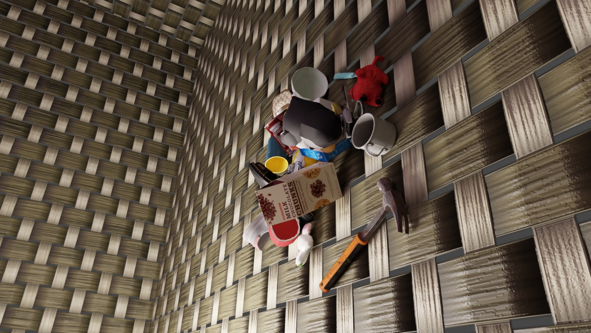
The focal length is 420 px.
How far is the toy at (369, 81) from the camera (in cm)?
106.3
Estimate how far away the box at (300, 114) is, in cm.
125.4
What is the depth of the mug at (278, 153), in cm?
146.4
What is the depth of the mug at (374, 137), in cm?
96.6
